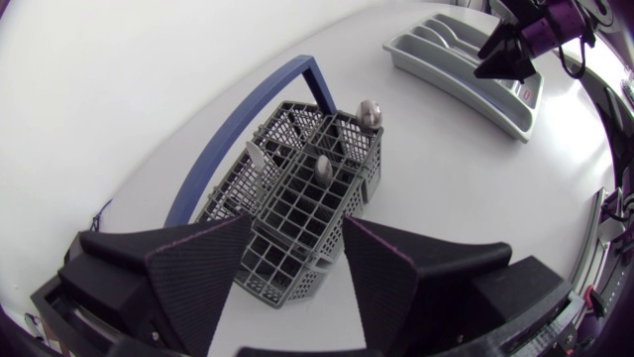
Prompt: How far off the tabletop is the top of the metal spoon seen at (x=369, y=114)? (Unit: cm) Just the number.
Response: 14.9

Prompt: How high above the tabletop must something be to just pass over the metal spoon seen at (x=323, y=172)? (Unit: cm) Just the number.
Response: 14.7

